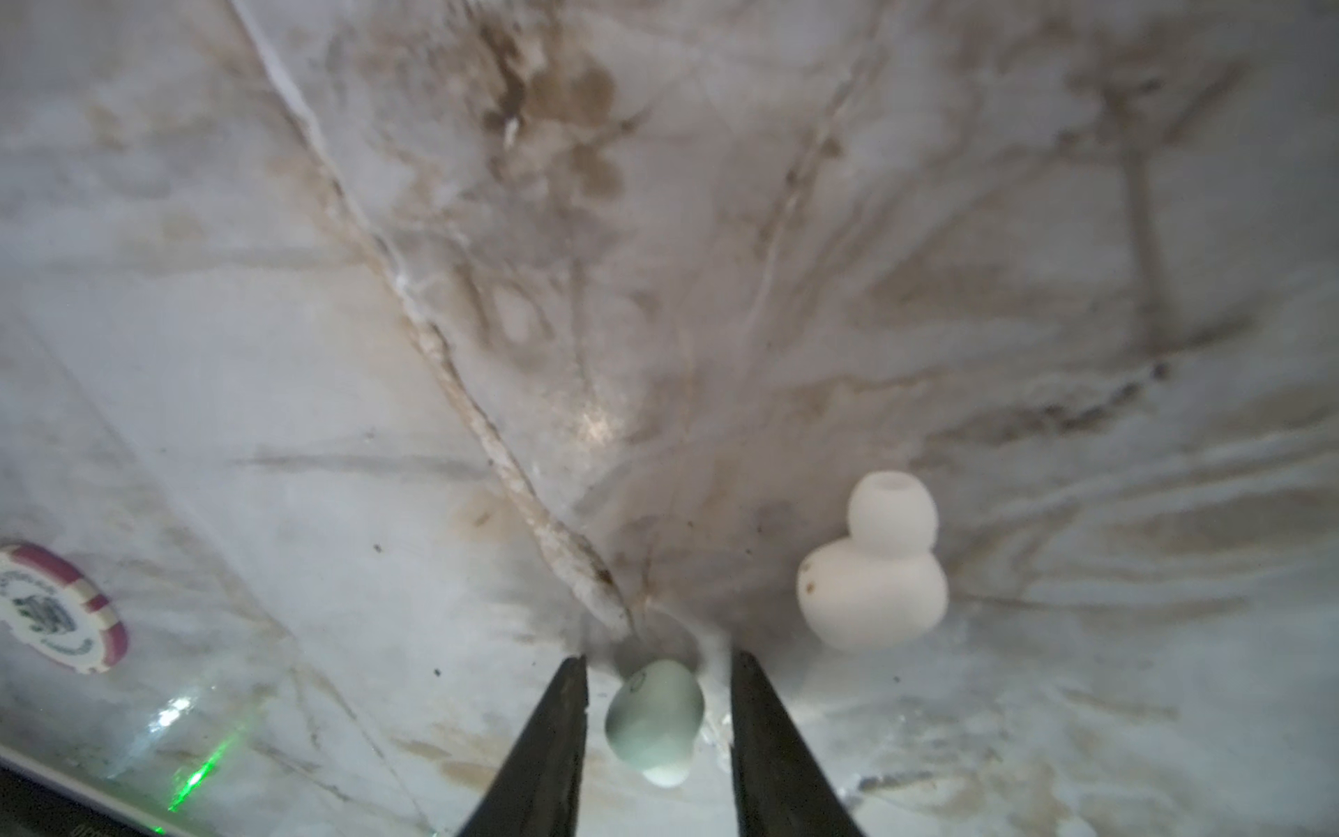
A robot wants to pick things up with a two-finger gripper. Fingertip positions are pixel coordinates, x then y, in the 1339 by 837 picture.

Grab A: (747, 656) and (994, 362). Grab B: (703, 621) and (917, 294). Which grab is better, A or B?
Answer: A

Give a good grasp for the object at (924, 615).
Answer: [[729, 574], [1012, 504]]

